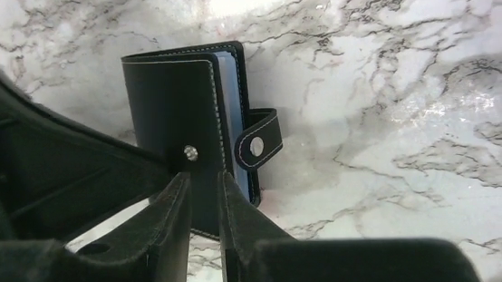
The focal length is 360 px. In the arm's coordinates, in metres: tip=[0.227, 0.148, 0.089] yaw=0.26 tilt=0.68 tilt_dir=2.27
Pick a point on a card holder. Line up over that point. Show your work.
Card holder: pixel (194, 118)
Where the gripper would land: (224, 159)
Gap right in the picture ≈ -0.016 m
Gap up in the picture ≈ 0.020 m
Picture right, in the arm's axes = (cos(yaw), sin(yaw)) = (cos(0.26), sin(0.26)) = (0.966, 0.257)
Picture up, in the arm's axes = (-sin(yaw), cos(yaw)) = (-0.257, 0.966)
Move = gap right · picture right + gap up · picture up = -0.016 · (0.966, 0.257) + 0.020 · (-0.257, 0.966) = (-0.021, 0.015) m
Target = tip + move = (0.227, 0.148) + (-0.021, 0.015) = (0.206, 0.163) m
Distance to move = √((-0.021)² + 0.015²) = 0.026 m
Already lined up (within 0.02 m)? 0.026 ≥ 0.02, so no
